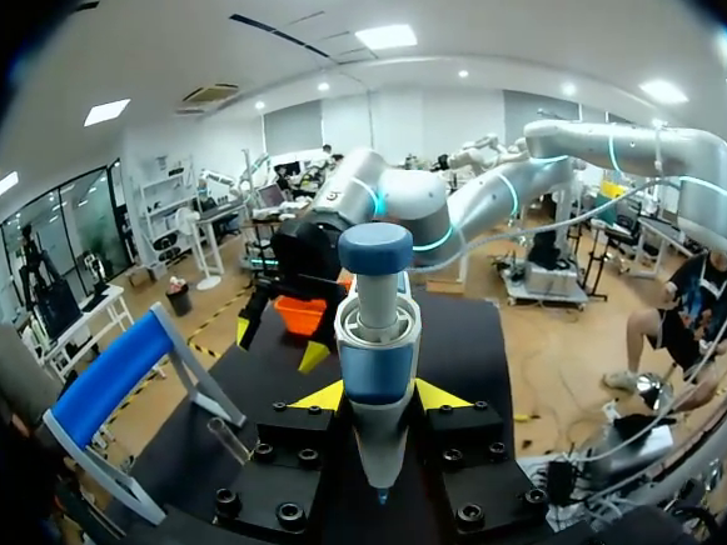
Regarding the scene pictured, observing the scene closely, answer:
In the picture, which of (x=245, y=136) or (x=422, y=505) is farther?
(x=245, y=136)

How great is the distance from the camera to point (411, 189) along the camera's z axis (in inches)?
14.02

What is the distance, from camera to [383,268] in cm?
6.9

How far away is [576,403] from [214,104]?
19.584 ft

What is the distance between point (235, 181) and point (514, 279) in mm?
2962

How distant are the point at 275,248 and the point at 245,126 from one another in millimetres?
6421

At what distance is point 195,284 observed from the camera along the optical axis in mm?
2858

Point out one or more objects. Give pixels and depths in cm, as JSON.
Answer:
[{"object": "tipped pipette", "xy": [377, 346], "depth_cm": 7.8}]

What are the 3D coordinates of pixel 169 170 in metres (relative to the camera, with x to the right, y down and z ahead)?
(-3.434, -1.822, 3.508)

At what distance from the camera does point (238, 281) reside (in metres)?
2.80

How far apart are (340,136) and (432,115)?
6.401ft

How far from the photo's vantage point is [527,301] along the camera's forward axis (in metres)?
1.94

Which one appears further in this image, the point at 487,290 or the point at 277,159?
the point at 277,159

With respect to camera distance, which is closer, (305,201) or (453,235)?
(453,235)

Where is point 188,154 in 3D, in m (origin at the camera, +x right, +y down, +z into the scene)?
(-3.312, -2.242, 3.837)

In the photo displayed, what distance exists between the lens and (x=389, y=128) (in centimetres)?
456.8

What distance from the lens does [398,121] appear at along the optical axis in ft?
14.66

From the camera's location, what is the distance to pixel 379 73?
10.882 ft
